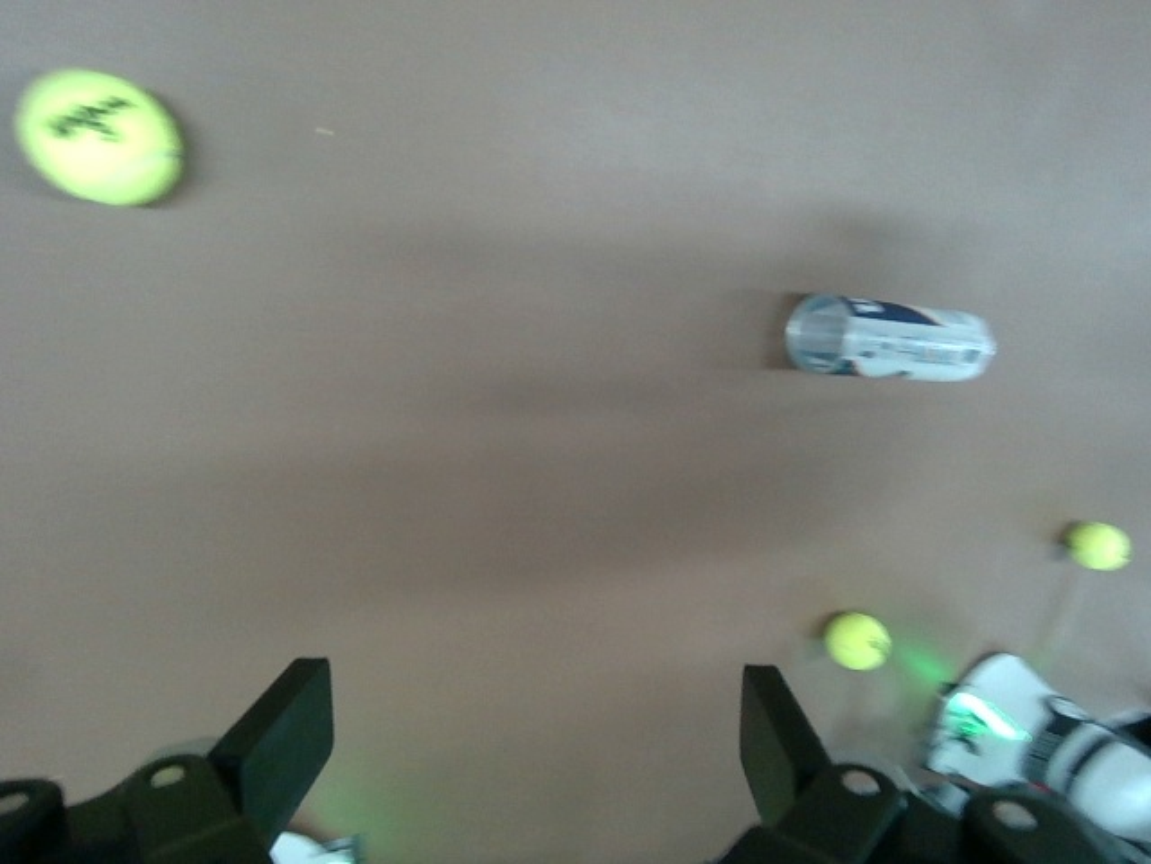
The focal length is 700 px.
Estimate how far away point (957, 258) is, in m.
0.741
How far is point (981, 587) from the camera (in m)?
0.987
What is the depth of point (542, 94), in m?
0.508
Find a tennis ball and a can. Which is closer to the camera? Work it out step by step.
Tennis ball: pixel (94, 134), depth ≈ 36.3 cm
Can: pixel (837, 333), depth ≈ 63.8 cm
Comparison: 36.3 < 63.8
Closer to the camera: tennis ball
